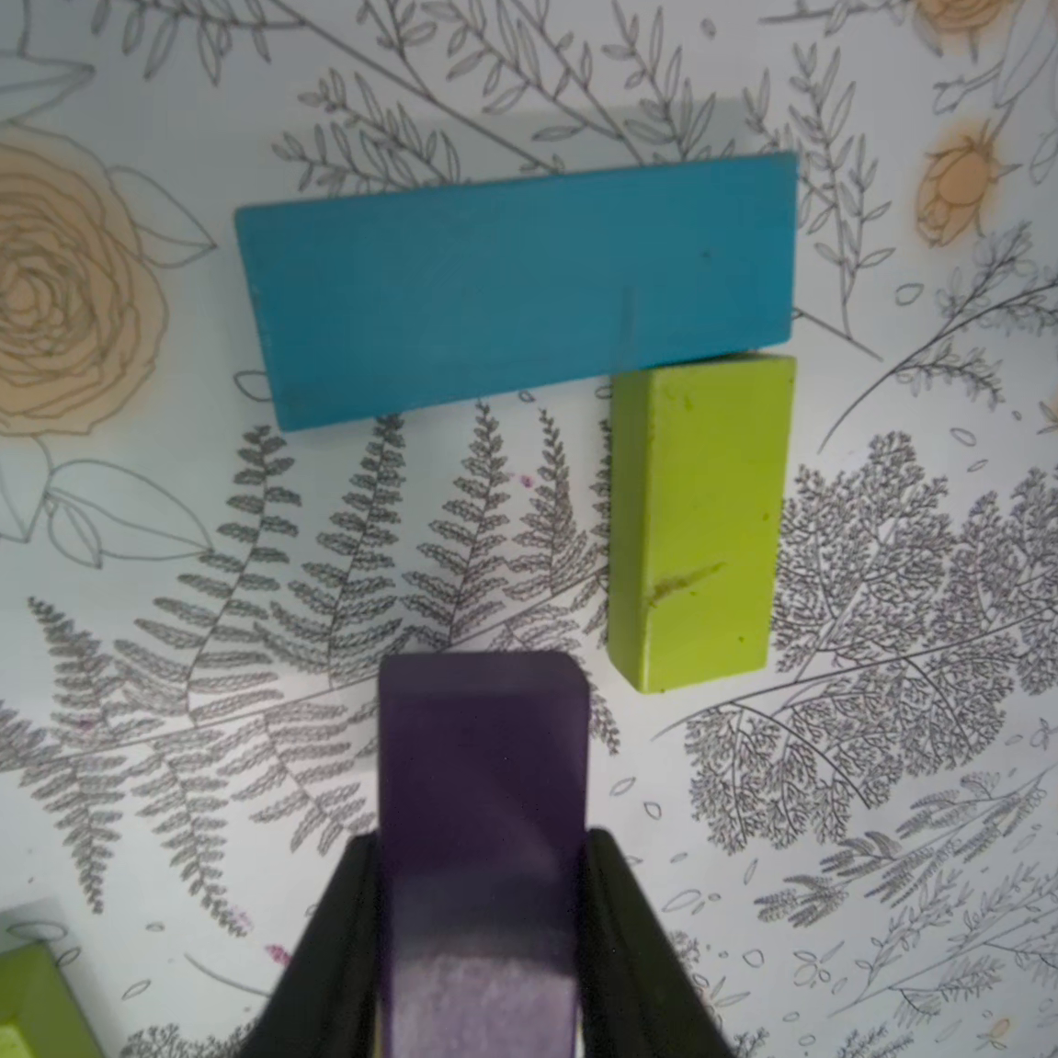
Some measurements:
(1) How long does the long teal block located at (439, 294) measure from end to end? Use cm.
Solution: 8.8 cm.
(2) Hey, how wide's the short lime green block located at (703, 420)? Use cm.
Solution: 3.2 cm.
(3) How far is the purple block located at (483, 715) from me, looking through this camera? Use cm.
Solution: 8.2 cm.
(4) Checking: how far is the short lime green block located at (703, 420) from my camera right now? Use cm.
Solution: 10.9 cm.
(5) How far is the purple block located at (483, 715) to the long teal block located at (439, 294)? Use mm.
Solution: 57 mm.
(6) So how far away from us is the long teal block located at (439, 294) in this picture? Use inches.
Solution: 3.6 in.
